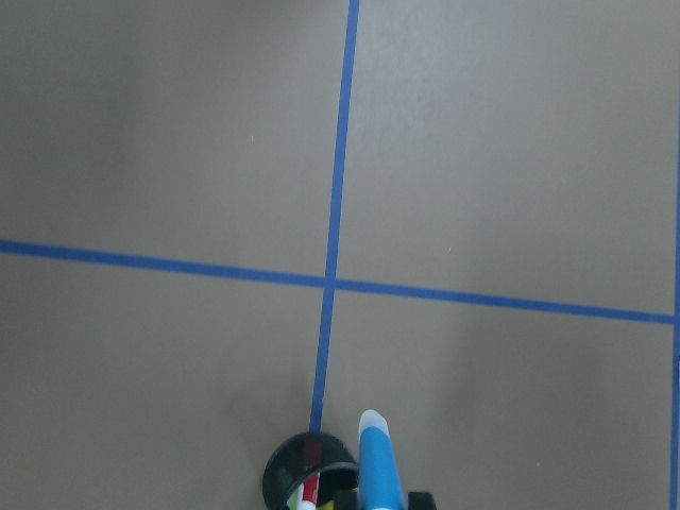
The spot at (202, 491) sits 40.1 cm from the camera.
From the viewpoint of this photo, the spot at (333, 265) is 44.4 cm away.
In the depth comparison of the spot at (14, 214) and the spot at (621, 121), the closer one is the spot at (14, 214).
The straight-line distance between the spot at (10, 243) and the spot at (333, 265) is 25.9 cm.
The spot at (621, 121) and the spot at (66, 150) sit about 55.3 cm from each other.
